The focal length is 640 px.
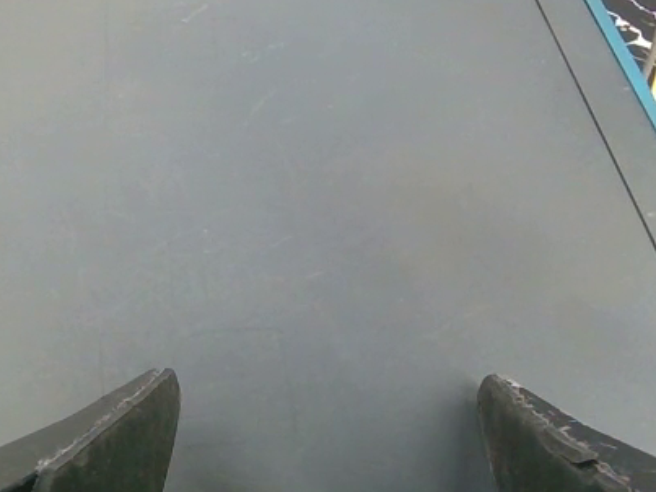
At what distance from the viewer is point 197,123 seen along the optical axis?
21.1 centimetres

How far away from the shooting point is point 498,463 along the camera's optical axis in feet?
0.437

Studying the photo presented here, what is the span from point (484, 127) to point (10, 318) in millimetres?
150

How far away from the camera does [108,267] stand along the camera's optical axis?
18.4 cm

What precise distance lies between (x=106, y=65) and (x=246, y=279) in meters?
0.104

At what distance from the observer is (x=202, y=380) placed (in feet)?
0.536

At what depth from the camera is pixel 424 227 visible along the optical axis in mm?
182

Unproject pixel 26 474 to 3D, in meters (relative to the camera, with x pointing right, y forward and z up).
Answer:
(-0.040, 0.081, -0.030)

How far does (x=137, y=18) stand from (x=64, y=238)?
0.311 ft

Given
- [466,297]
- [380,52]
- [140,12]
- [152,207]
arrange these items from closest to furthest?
[466,297] < [152,207] < [380,52] < [140,12]

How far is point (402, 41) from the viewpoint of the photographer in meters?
0.223

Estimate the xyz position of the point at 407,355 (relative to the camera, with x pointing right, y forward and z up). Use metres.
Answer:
(0.021, 0.162, -0.028)

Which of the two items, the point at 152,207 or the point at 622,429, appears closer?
the point at 622,429

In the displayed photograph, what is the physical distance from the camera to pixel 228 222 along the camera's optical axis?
0.189 m

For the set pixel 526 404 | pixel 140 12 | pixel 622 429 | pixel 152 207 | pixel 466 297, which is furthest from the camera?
pixel 140 12

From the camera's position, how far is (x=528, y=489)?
0.112 meters

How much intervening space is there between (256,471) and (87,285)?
7.5 centimetres

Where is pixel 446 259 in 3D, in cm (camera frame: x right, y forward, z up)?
(3.3, 17.5, -0.4)

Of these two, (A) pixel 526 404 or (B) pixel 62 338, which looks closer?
(A) pixel 526 404

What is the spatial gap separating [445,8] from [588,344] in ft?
0.430

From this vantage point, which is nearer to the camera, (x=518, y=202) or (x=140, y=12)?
(x=518, y=202)

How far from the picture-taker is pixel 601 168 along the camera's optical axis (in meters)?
0.186

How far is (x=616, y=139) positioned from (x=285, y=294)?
10.9 centimetres
